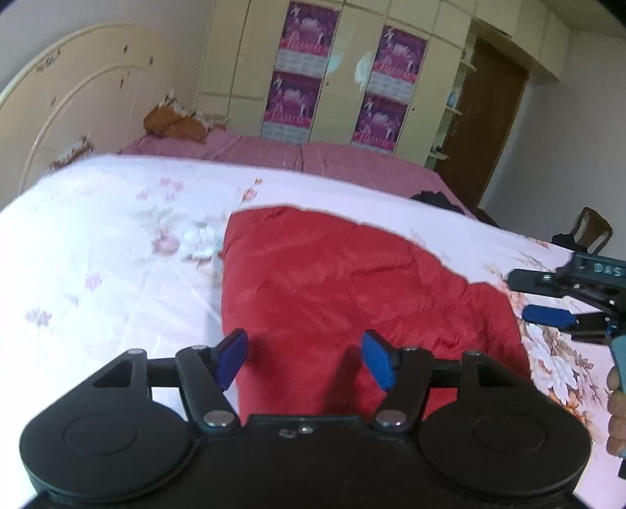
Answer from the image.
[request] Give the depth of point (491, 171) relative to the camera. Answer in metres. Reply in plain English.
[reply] Approximately 2.82 m.
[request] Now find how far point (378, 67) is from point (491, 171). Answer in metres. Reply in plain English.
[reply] 1.93 m or so.
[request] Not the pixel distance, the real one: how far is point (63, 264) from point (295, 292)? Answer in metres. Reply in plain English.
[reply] I'd say 0.27 m.
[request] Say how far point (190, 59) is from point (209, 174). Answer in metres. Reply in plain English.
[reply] Somewhere around 1.69 m.
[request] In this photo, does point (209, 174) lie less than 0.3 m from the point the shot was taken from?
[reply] No.
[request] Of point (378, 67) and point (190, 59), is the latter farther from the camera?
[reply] No.
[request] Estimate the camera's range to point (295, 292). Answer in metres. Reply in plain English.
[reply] Close to 0.19 m.
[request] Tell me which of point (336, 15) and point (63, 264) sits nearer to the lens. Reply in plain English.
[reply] That would be point (63, 264).
